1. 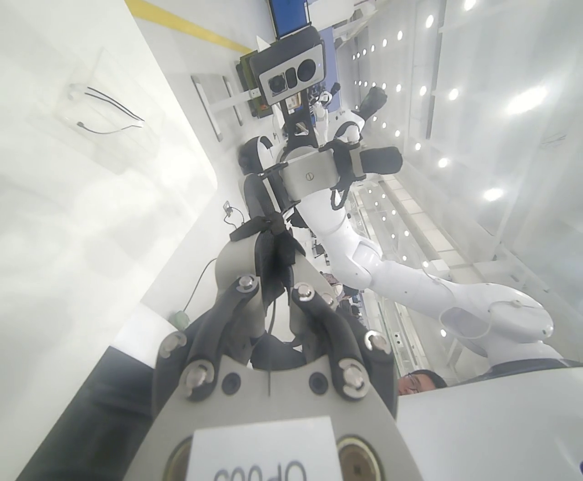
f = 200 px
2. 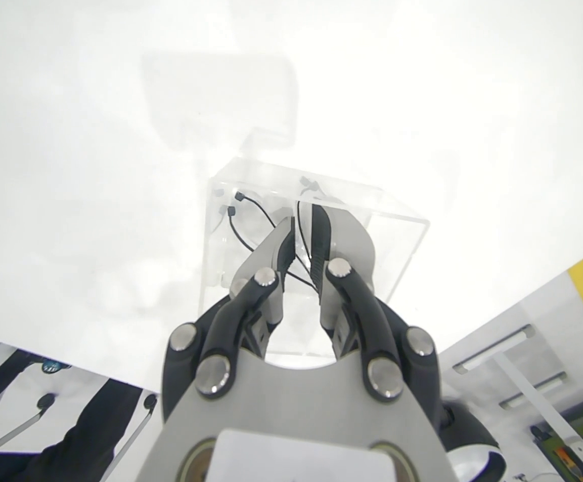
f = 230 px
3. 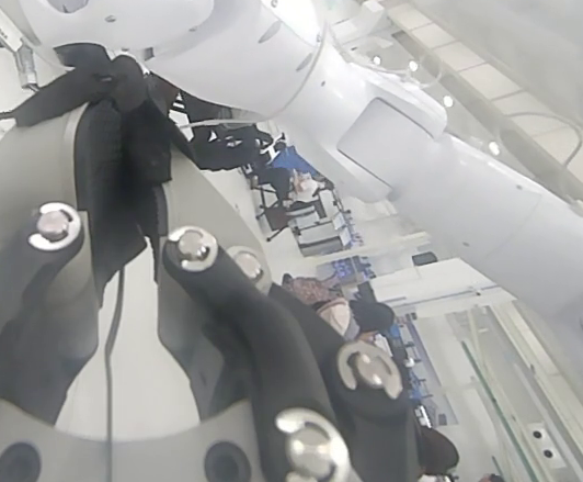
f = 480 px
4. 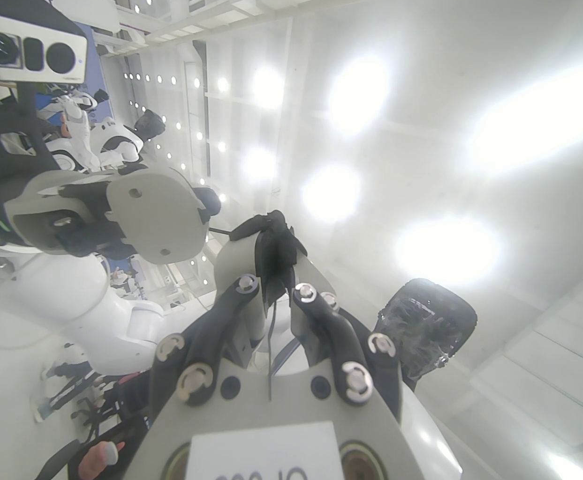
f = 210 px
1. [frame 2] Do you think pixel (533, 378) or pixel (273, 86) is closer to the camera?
pixel (273, 86)
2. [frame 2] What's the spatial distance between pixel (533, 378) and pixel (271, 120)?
2.39 m
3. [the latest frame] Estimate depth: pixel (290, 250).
0.12 m
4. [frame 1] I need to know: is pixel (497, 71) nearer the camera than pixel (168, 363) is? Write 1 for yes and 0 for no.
0
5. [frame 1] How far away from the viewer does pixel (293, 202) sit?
0.22 m
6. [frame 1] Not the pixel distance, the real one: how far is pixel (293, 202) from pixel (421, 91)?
6.79 m
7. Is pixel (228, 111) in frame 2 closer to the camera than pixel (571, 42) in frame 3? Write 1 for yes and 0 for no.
1
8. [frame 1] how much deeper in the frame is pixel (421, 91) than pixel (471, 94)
1.05 m
